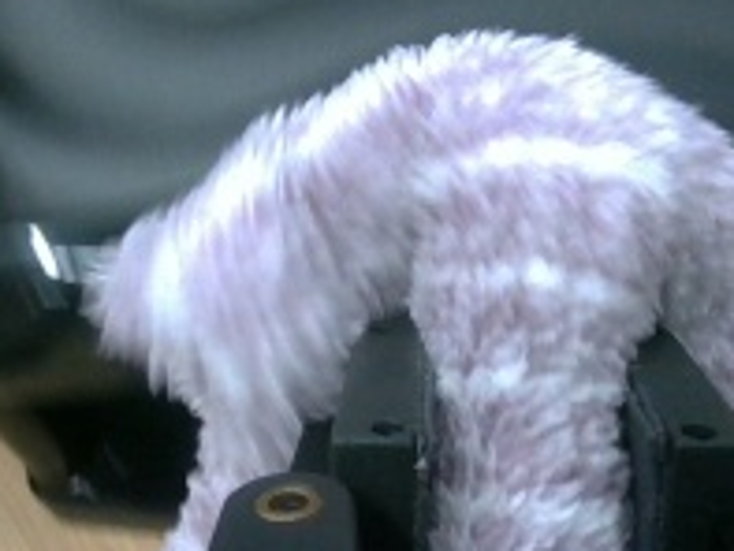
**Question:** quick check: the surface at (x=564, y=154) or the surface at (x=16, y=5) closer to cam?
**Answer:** The surface at (x=564, y=154)

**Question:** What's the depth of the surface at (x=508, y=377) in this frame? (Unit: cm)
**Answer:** 8.6 centimetres

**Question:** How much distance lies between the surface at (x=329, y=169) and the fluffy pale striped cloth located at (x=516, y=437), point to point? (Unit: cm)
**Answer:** 3.8 centimetres

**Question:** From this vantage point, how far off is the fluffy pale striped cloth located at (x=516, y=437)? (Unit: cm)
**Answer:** 8.4 centimetres

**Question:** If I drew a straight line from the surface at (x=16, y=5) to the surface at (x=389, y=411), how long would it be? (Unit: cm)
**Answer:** 11.8 centimetres

